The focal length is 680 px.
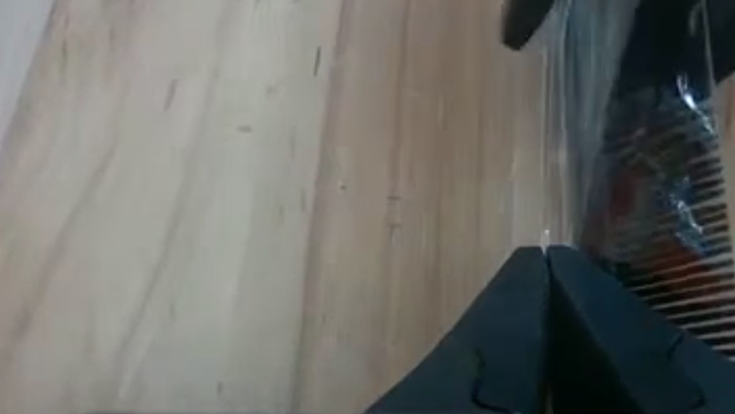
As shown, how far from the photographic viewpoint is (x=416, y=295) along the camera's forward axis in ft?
0.354

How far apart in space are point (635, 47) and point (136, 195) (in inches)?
3.28

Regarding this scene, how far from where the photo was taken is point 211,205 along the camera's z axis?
4.56 inches

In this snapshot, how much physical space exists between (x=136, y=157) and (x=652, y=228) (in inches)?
3.29

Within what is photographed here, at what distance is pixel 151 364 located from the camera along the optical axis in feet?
0.356

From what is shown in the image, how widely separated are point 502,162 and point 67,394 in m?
0.074

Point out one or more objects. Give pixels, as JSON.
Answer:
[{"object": "clear-wrapped dark comb", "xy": [656, 205]}]

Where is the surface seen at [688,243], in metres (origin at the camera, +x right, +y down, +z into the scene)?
(0.045, 0.005, 0.089)

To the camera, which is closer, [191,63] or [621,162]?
[621,162]

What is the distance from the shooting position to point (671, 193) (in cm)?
9.2

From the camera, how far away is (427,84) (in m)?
0.120

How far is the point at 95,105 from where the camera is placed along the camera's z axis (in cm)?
12.3

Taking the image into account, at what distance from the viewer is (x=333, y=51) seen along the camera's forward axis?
12.4 cm

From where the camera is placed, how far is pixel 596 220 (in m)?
0.102

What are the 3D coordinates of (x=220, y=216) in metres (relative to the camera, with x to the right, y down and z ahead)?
(-0.023, 0.001, 0.115)

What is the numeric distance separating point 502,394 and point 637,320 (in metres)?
0.023

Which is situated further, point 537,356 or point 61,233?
point 61,233

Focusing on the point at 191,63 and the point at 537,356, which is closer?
the point at 537,356
